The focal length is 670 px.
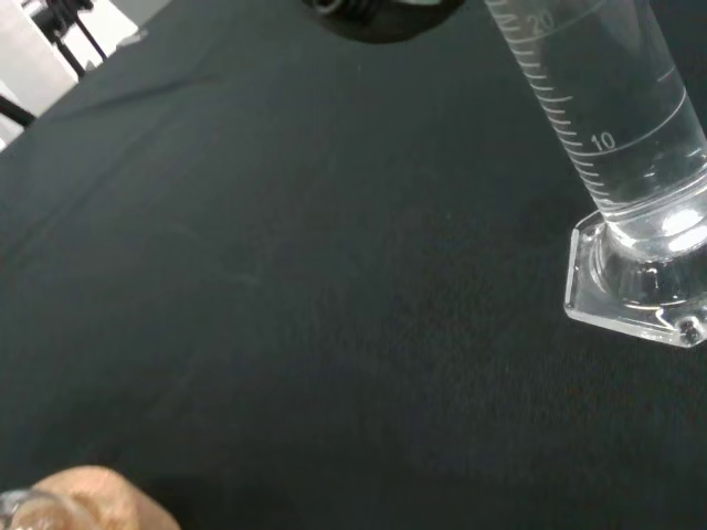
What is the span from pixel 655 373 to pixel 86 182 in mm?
464

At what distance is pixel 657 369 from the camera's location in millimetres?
211

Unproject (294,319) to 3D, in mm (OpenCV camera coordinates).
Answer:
(-28, 24, 304)

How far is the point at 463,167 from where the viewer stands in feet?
1.098

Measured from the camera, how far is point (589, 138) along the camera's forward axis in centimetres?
17.6

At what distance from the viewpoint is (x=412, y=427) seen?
0.766 feet

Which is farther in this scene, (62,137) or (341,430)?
(62,137)

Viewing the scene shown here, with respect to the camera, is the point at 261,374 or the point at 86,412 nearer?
the point at 261,374

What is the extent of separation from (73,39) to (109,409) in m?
3.372

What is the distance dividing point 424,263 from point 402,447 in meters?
0.091

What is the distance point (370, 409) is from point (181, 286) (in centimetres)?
15.9

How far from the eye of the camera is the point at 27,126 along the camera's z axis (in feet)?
2.495

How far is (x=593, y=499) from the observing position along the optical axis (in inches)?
7.50

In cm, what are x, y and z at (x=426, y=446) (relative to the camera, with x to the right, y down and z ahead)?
(2.3, 6.0, 22.5)

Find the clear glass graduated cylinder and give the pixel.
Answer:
(619,144)

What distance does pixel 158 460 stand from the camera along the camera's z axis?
275 millimetres

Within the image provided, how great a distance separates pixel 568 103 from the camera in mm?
169
